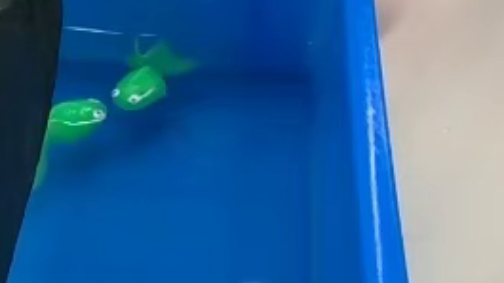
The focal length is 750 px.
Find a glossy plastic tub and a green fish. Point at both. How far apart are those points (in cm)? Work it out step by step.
Glossy plastic tub: pixel (253, 177), depth ~ 26.8 cm
Green fish: pixel (143, 86), depth ~ 29.3 cm
Difference in the image plane ~ 5.4 cm
Depth difference = 29.3 - 26.8 = 2.5 cm
Distance = sqrt(difference in the image plane**2 + depth difference**2) = sqrt(5.4**2 + 2.5**2) = 6.0 cm
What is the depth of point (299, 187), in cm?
26.6
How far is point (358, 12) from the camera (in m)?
0.245
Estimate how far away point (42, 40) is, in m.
0.089
